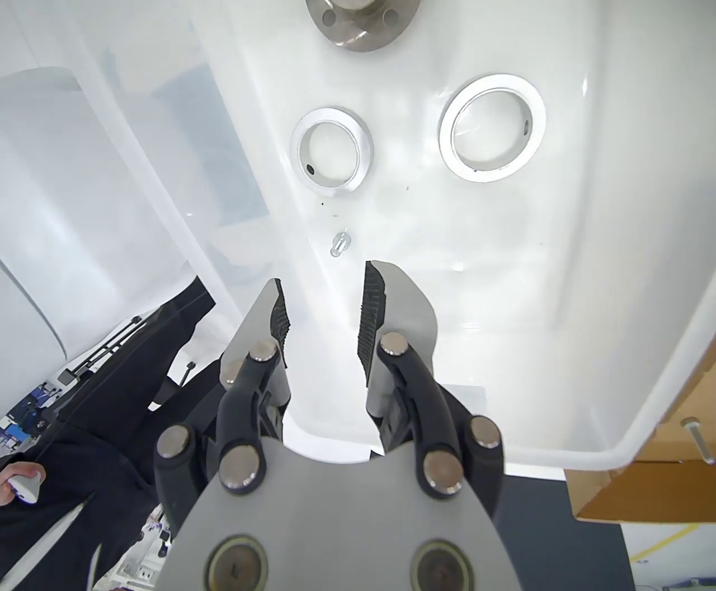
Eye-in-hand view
1. Camera-to-point at (x=301, y=207) range? I need it in inches.
around 7.7 in
2. Can you measure the tiny metal pin at (x=339, y=244) to the chunky grey hub at (x=361, y=23)? I need it in inches.
around 4.9 in
3. the depth at the tiny metal pin at (x=339, y=244)? I need it in inches.
around 8.0 in
4. Next: depth of the point at (x=565, y=467) minus depth of the point at (x=254, y=383). I need it in inches.
around 2.4 in
5. I want to know how far the chunky grey hub at (x=361, y=23) is from the camera. I need it in inches.
around 4.6 in
6. whats closer to the camera the point at (x=362, y=25) or the point at (x=83, y=244)
the point at (x=362, y=25)
7. How far from the camera would you say the point at (x=119, y=308) is? I need it in inches.
around 8.7 in
8. What's the camera depth reading for the point at (x=585, y=340)? I need it in inches.
around 7.9 in
